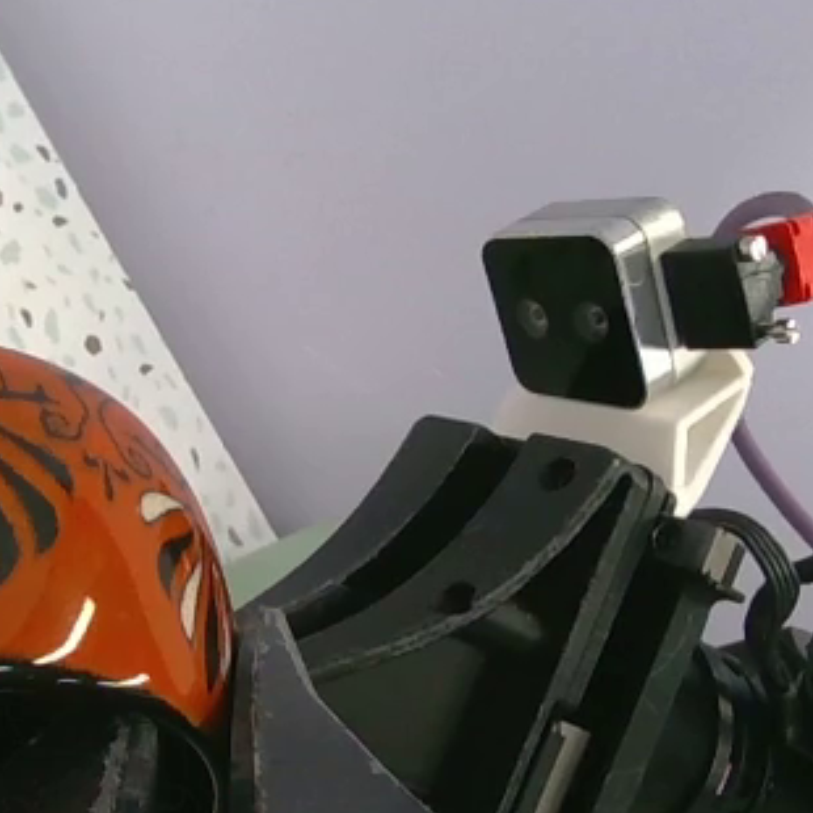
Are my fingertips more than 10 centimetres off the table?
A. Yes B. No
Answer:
A
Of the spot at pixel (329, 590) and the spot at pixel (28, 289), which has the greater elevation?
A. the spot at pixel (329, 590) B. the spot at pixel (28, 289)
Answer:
A
